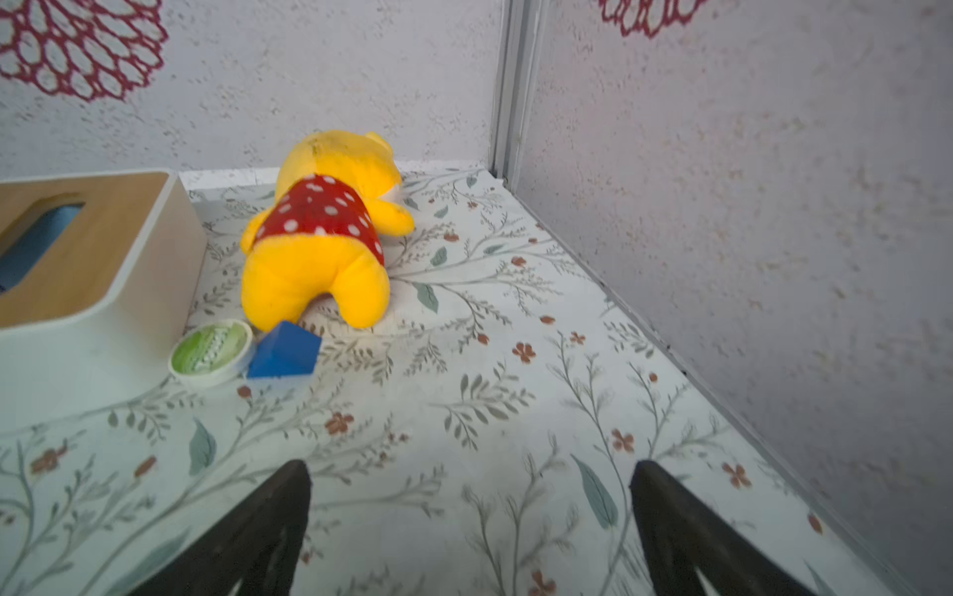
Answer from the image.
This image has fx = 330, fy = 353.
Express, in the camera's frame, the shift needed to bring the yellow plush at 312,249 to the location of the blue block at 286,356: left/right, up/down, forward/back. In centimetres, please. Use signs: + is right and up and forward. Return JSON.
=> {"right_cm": -1.6, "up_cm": -6.5, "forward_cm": -0.3}
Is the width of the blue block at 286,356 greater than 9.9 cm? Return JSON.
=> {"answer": false}
